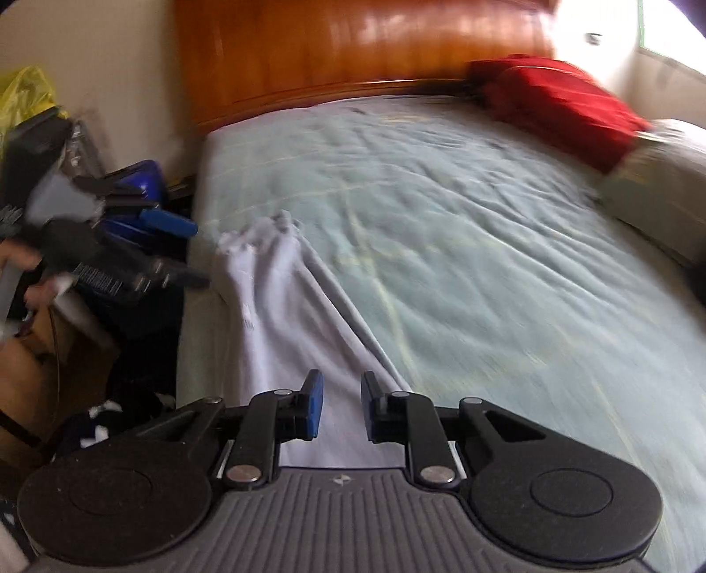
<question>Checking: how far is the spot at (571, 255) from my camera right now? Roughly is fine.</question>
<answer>33 centimetres.</answer>
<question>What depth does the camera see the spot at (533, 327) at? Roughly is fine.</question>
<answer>26 centimetres.</answer>
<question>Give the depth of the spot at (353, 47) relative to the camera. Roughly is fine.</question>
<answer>81 centimetres.</answer>
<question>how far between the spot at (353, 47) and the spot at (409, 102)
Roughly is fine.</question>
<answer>26 centimetres.</answer>
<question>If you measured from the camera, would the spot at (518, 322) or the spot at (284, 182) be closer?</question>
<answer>The spot at (518, 322).</answer>
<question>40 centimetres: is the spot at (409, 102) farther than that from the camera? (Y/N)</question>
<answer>Y.</answer>
